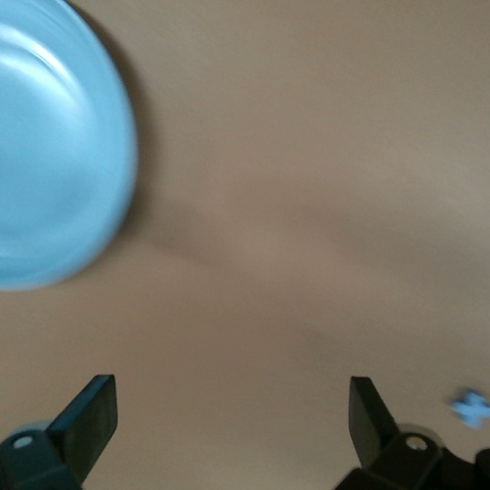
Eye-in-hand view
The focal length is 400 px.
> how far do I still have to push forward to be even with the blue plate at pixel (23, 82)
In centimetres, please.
10 centimetres
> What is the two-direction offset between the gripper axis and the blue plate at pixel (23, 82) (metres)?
0.14 metres to the left / 0.16 metres up
